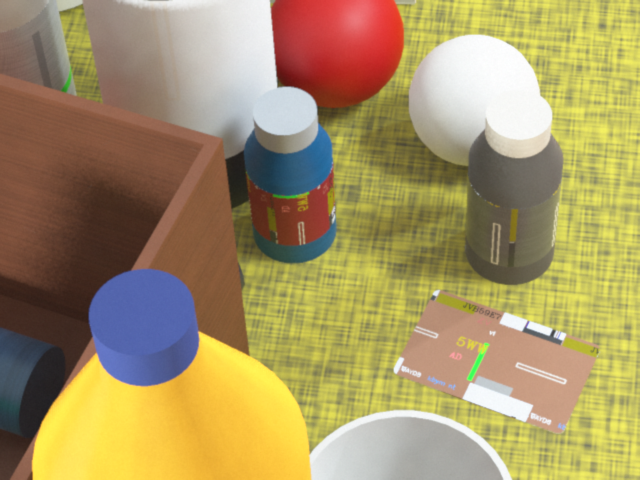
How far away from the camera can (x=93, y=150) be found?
779 mm

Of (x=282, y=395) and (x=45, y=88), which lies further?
(x=45, y=88)

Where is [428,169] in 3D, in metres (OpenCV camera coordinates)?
(0.056, -0.037, 0.951)

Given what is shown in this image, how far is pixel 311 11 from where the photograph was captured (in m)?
0.927

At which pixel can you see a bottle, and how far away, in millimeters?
(513,190), 847 millimeters

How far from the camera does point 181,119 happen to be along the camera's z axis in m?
0.879

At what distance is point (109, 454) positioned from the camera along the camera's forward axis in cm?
54.3

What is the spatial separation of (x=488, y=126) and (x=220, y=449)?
0.329 m

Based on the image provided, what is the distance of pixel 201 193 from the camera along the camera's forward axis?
74.0 cm

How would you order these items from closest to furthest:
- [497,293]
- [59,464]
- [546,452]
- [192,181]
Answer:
[59,464], [192,181], [546,452], [497,293]

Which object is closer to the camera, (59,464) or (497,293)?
(59,464)

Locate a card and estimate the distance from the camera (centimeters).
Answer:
(498, 361), 87.6 centimeters

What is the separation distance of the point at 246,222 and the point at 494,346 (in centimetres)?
14.5

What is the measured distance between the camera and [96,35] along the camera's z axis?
2.822 ft

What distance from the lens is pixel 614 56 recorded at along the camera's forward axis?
3.261 ft

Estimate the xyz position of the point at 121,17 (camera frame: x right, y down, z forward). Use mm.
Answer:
(-90, -101, 830)

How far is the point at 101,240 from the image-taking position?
32.77 inches

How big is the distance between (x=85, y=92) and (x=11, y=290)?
0.463 feet

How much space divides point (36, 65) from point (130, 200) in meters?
0.154
